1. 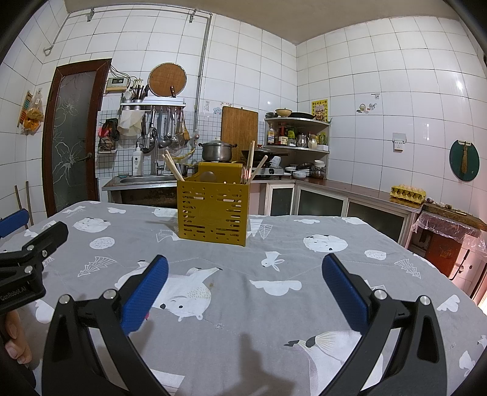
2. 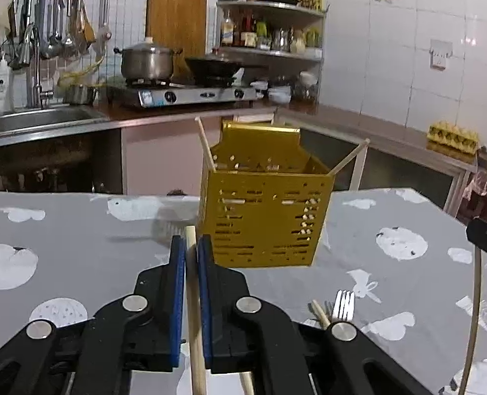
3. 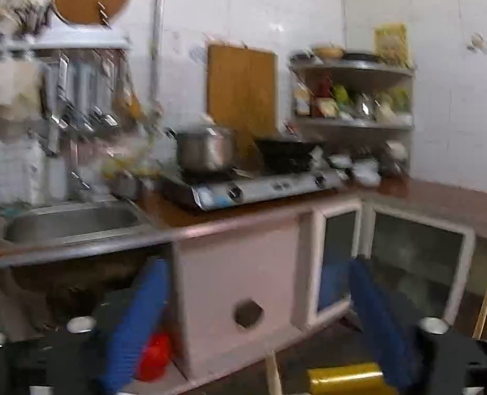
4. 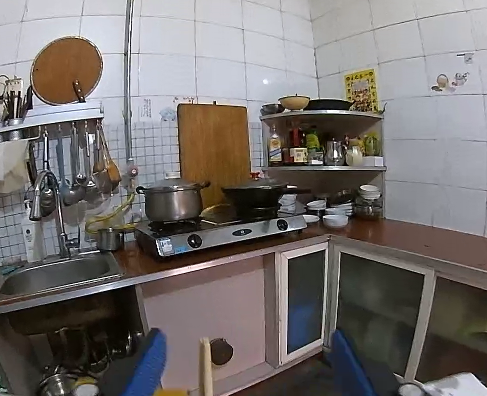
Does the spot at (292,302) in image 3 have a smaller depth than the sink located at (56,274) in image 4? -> no
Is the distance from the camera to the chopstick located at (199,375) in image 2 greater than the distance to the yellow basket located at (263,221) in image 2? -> no
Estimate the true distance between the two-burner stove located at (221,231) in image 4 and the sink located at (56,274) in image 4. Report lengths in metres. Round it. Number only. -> 0.7
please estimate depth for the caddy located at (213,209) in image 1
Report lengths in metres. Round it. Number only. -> 0.4
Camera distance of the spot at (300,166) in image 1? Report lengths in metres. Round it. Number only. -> 2.1
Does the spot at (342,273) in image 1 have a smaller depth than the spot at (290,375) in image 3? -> yes
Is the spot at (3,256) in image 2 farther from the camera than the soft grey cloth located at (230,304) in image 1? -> yes
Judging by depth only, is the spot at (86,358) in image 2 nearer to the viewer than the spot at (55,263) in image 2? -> yes
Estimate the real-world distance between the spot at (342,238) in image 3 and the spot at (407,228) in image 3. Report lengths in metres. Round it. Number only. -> 0.3
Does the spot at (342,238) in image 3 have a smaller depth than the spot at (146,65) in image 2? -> no
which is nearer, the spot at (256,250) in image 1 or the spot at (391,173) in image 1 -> spot at (256,250) in image 1
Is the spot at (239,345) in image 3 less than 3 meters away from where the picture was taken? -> yes
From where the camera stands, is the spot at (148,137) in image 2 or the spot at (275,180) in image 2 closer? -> spot at (275,180) in image 2
